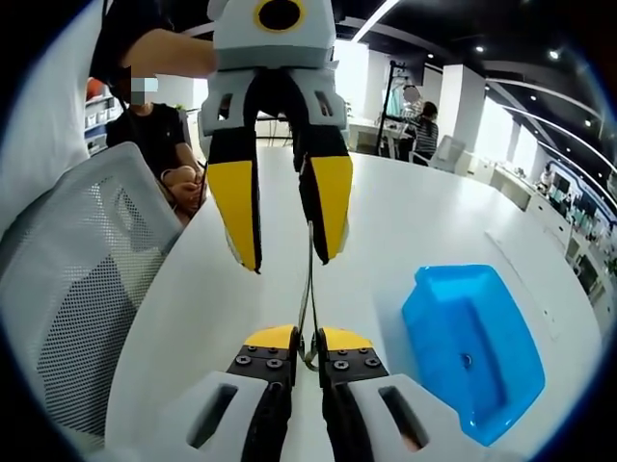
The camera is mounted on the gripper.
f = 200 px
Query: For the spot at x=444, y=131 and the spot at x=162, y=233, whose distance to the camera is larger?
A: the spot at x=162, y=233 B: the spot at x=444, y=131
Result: B: the spot at x=444, y=131
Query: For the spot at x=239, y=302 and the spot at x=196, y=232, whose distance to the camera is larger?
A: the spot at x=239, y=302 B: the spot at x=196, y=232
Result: B: the spot at x=196, y=232
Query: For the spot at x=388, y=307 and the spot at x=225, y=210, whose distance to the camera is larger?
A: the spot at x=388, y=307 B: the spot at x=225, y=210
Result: A: the spot at x=388, y=307
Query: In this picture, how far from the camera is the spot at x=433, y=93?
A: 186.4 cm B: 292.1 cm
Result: B: 292.1 cm
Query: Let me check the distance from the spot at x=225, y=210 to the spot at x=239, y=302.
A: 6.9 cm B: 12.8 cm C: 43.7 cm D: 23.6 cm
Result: B: 12.8 cm
